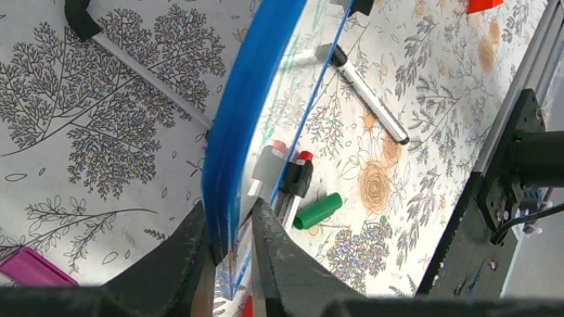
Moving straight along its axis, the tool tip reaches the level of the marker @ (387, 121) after 7.1 in.
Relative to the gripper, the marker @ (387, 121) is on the right.
